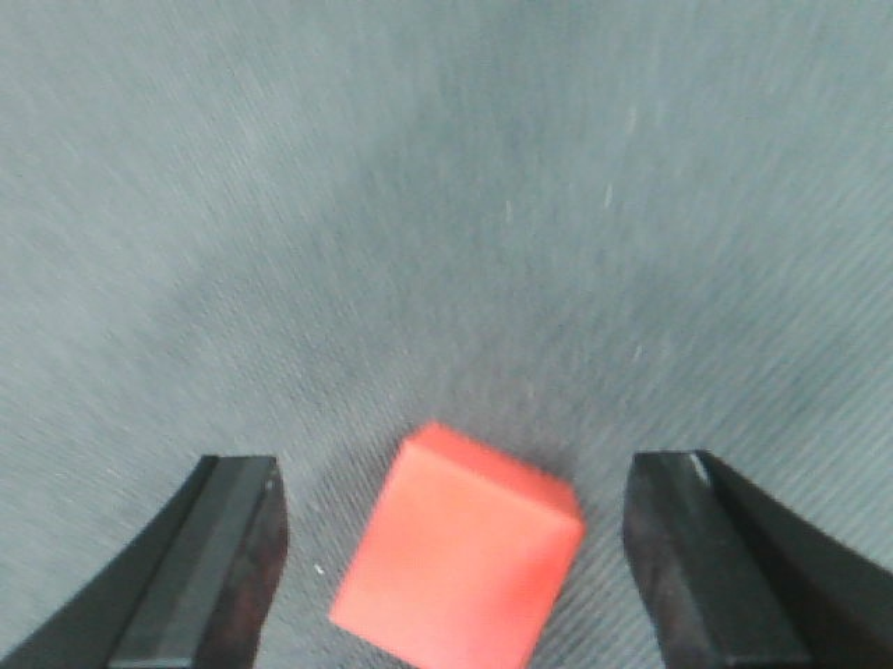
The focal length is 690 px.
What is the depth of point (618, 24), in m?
0.148
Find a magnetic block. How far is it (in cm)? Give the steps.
Pixel: (469, 544)
Endpoints: (370, 519), (555, 601)
Apparent size = √((555 − 370)² + (601 − 519)²) = 202 px
True size ≈ 3.5 cm
Distance = focal length × true size / apparent size = 690 × 3.5 / 202 = 12.0 cm
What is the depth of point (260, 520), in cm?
9.7
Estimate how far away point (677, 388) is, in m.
0.141
